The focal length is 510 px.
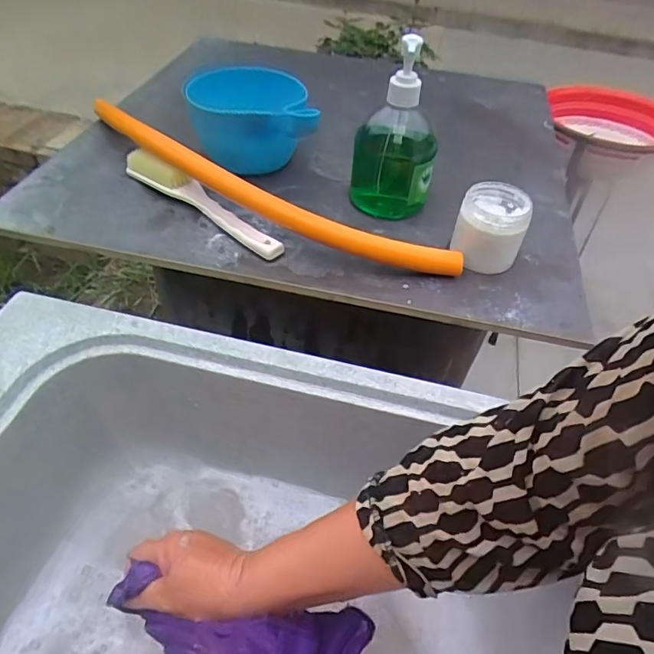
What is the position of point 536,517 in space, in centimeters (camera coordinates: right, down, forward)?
(11.5, 10.5, 28.3)

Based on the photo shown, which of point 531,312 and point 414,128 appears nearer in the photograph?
point 531,312

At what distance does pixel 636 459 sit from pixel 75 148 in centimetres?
65.3

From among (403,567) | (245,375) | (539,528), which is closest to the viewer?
(539,528)

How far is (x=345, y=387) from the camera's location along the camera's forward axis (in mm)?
456

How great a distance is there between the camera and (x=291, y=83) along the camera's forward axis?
587 millimetres

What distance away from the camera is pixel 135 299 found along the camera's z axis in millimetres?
1044

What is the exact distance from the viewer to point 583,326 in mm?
462

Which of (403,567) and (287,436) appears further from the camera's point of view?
(287,436)

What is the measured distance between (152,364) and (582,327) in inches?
15.45

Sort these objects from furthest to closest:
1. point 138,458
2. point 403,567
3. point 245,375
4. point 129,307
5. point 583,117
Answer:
point 583,117 > point 129,307 > point 138,458 > point 245,375 > point 403,567

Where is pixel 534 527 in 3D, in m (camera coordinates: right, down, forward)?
(0.113, 0.109, 0.279)

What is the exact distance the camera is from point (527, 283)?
503 mm

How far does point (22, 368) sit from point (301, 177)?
0.352m

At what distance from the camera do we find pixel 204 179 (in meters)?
0.507

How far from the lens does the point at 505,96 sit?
907 millimetres

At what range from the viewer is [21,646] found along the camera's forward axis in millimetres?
439

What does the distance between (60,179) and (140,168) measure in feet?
0.309

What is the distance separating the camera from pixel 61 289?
1.668m

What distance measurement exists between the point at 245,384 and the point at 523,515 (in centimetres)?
26.4

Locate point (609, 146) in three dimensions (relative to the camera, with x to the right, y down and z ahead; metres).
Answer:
(0.683, -0.436, 1.242)

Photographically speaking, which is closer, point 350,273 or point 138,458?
point 350,273

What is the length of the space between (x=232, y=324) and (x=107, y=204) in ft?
0.616
